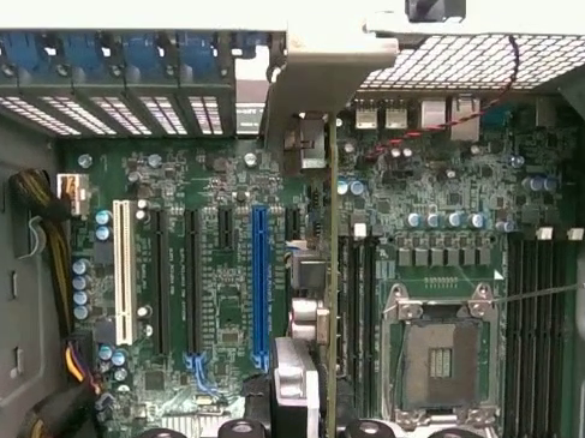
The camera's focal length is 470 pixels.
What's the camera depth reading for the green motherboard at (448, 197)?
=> Around 307 millimeters
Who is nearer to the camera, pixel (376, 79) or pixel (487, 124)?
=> Pixel (376, 79)
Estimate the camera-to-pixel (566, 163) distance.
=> Around 316 millimeters
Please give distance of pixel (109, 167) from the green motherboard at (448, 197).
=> Around 212 millimeters
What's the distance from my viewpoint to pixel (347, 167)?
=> Around 300 millimeters
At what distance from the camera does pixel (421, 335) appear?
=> Around 301 millimeters
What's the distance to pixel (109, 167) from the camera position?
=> Around 284 millimeters
